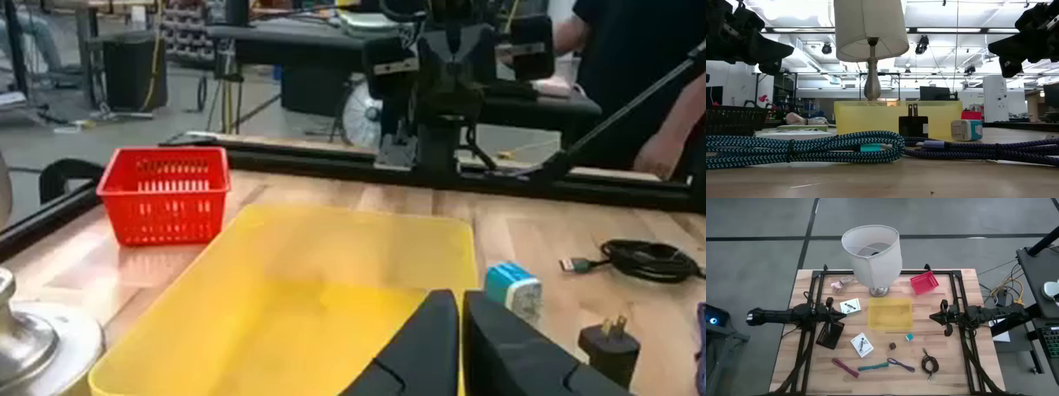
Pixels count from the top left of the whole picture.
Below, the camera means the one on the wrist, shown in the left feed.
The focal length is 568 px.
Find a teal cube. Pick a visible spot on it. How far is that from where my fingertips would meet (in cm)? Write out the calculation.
Where the fingertips would meet: at (460, 315), depth ~ 11.0 cm
Teal cube: at (511, 288), depth ~ 44.2 cm
Ahead = object depth - fingertip depth = 44.2 - 11.0 = 33.2 cm
Right of the fingertips ~ 7.0 cm
Down from the fingertips ~ 3.7 cm
Straight-line distance = sqrt(ahead**2 + right**2 + down**2) = sqrt(33.2**2 + 7.0**2 + 3.7**2) = 34.1 cm
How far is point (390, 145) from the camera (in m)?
0.792
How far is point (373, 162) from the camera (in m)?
0.789
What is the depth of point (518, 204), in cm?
72.7
